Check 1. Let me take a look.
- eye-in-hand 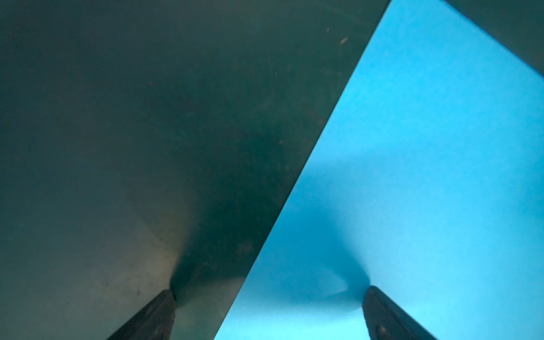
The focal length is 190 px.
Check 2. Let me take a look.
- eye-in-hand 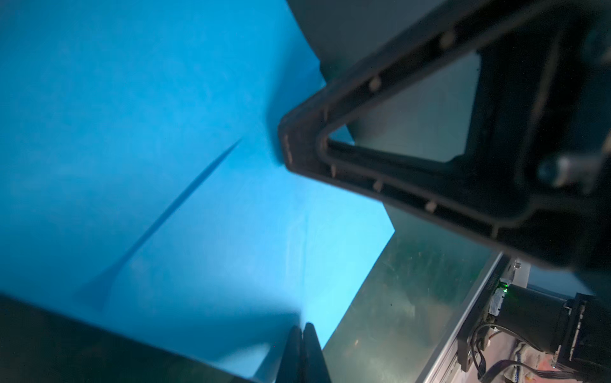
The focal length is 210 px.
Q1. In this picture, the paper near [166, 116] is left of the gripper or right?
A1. The answer is left.

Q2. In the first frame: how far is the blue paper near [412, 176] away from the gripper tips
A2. I estimate 8.1 cm.

